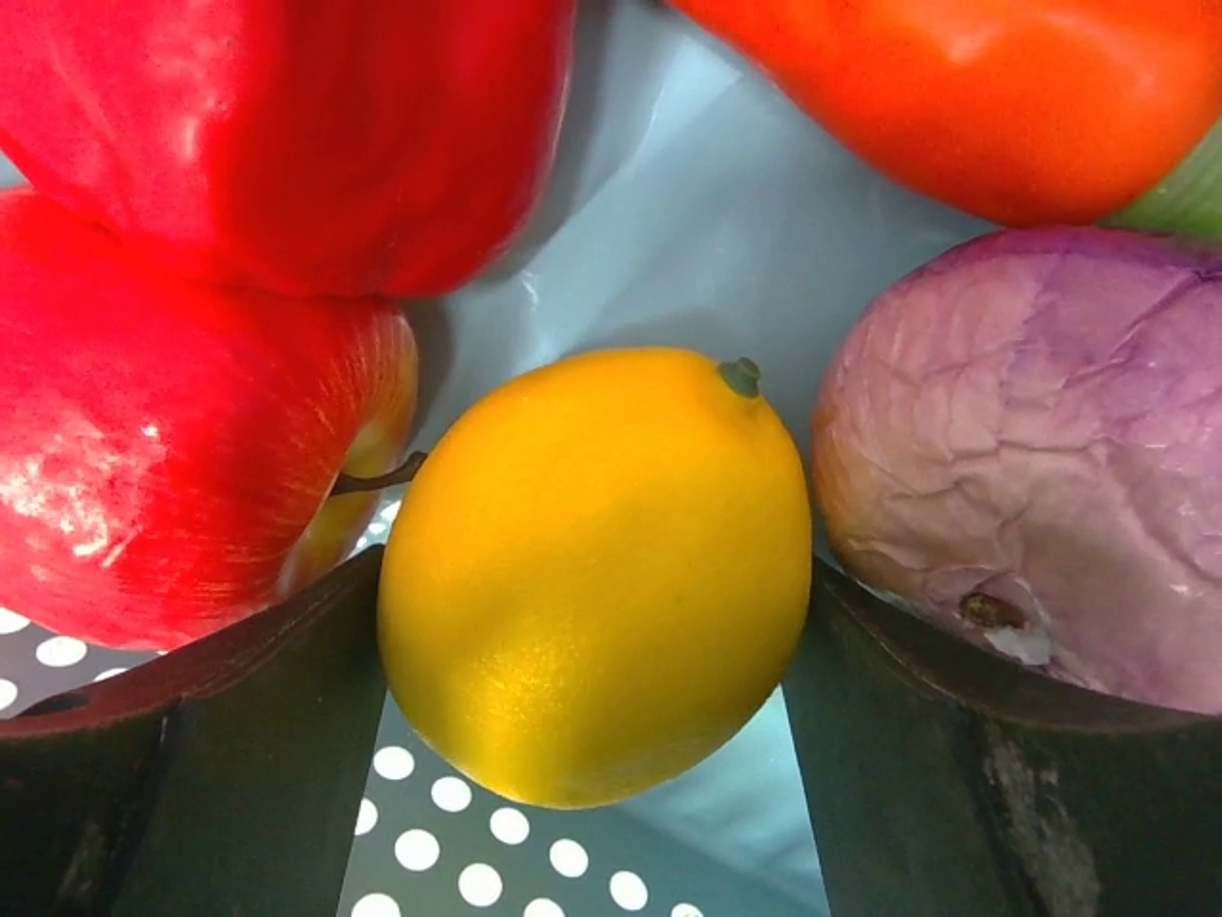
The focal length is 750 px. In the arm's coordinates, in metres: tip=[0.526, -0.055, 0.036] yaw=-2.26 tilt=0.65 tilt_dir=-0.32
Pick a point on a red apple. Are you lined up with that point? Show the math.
Red apple: pixel (174, 461)
Where the gripper would land if lowered vertically: (585, 561)
Gap right in the image ≈ -0.040 m
Gap up in the image ≈ 0.032 m
Image right, in the arm's axes = (cos(yaw), sin(yaw)) = (cos(-2.26), sin(-2.26)) = (-0.636, -0.772)
Image up, in the arm's axes = (-sin(yaw), cos(yaw)) = (0.772, -0.636)
Move = gap right × image right + gap up × image up = -0.040 × (-0.636, -0.772) + 0.032 × (0.772, -0.636) = (0.050, 0.011) m
New position = tip + move = (0.526, -0.055) + (0.050, 0.011) = (0.576, -0.044) m
Length of the move = √(0.050² + 0.011²) = 0.051 m
Lined up (within 0.02 m)? 0.051 ≥ 0.02, so no
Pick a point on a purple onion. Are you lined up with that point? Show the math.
Purple onion: pixel (1032, 461)
Where the gripper would land if lowered vertically: (585, 561)
Gap right in the image ≈ 0.067 m
Gap up in the image ≈ 0.035 m
Image right, in the arm's axes = (cos(yaw), sin(yaw)) = (cos(-2.26), sin(-2.26)) = (-0.636, -0.772)
Image up, in the arm's axes = (-sin(yaw), cos(yaw)) = (0.772, -0.636)
Move = gap right × image right + gap up × image up = 0.067 × (-0.636, -0.772) + 0.035 × (0.772, -0.636) = (-0.016, -0.074) m
New position = tip + move = (0.526, -0.055) + (-0.016, -0.074) = (0.510, -0.129) m
Length of the move = √((-0.016)² + (-0.074)²) = 0.076 m
Lined up (within 0.02 m)? 0.076 ≥ 0.02, so no
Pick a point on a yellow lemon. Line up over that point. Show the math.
Yellow lemon: pixel (602, 562)
Where the gripper would land if lowered vertically: (585, 561)
Gap right in the image ≈ 0.017 m
Gap up in the image ≈ 0.019 m
Image right, in the arm's axes = (cos(yaw), sin(yaw)) = (cos(-2.26), sin(-2.26)) = (-0.636, -0.772)
Image up, in the arm's axes = (-sin(yaw), cos(yaw)) = (0.772, -0.636)
Move = gap right × image right + gap up × image up = 0.017 × (-0.636, -0.772) + 0.019 × (0.772, -0.636) = (0.004, -0.025) m
New position = tip + move = (0.526, -0.055) + (0.004, -0.025) = (0.530, -0.080) m
Length of the move = √(0.004² + (-0.025)²) = 0.025 m
Lined up already (within 0.02 m)? 0.025 ≥ 0.02, so no
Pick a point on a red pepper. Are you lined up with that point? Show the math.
Red pepper: pixel (289, 115)
Where the gripper would land if lowered vertically: (585, 561)
Gap right in the image ≈ -0.016 m
Gap up in the image ≈ 0.074 m
Image right, in the arm's axes = (cos(yaw), sin(yaw)) = (cos(-2.26), sin(-2.26)) = (-0.636, -0.772)
Image up, in the arm's axes = (-sin(yaw), cos(yaw)) = (0.772, -0.636)
Move = gap right × image right + gap up × image up = -0.016 × (-0.636, -0.772) + 0.074 × (0.772, -0.636) = (0.067, -0.035) m
New position = tip + move = (0.526, -0.055) + (0.067, -0.035) = (0.593, -0.090) m
Length of the move = √(0.067² + (-0.035)²) = 0.076 m
Lined up (within 0.02 m)? 0.076 ≥ 0.02, so no
